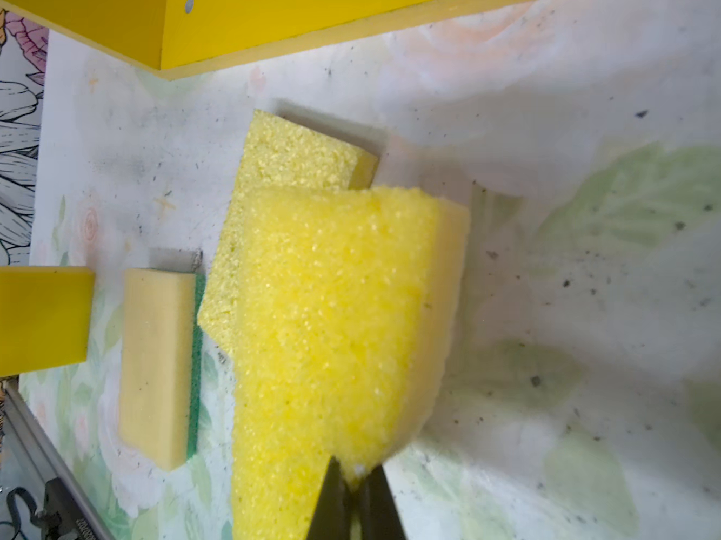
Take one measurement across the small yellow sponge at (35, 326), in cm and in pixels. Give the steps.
Physical span ≈ 8.6 cm
Edges: (35, 370), (37, 266)
Span in the image = √((37 − 35)² + (370 − 266)²) = 104 px
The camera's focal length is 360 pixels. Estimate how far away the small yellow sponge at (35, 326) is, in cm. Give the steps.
Depth = focal length × physical span / span in the image = 360 × 8.6 / 104 = 29.8 cm
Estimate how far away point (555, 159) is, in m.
0.124
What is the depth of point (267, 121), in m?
0.185
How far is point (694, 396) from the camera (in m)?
0.104
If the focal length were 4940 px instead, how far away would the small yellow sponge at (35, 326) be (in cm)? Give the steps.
Depth = focal length × physical span / span in the image = 4940 × 8.6 / 104 = 408.5 cm
